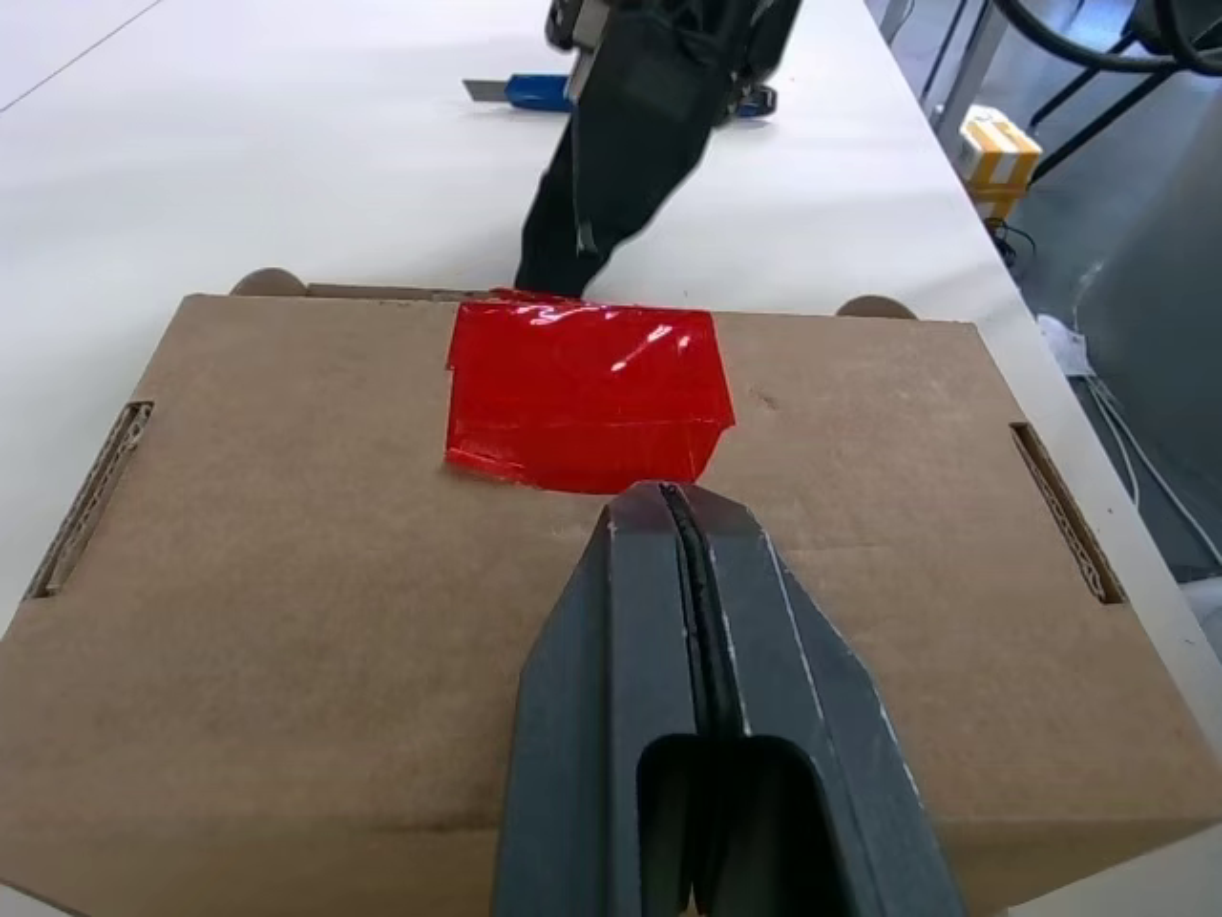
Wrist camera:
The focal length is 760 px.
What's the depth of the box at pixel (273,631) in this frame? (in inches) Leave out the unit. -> 3.6
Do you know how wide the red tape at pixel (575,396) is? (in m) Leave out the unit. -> 0.046
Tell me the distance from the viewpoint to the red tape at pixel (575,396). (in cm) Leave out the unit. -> 12.0
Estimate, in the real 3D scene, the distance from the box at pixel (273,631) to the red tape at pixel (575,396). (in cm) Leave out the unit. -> 5.5
